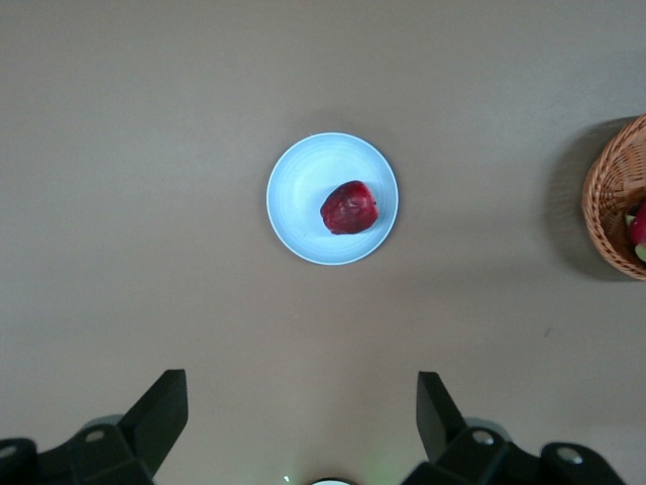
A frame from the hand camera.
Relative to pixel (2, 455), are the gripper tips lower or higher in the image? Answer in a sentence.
In the image, the gripper tips appear higher than pixel (2, 455).
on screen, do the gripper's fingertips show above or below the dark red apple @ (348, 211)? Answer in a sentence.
The gripper's fingertips appear below the dark red apple @ (348, 211) in the image.
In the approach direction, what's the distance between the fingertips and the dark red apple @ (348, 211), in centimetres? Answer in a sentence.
The approach depth from the fingertips to the dark red apple @ (348, 211) is about 40.4 cm.
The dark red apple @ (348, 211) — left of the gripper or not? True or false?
False
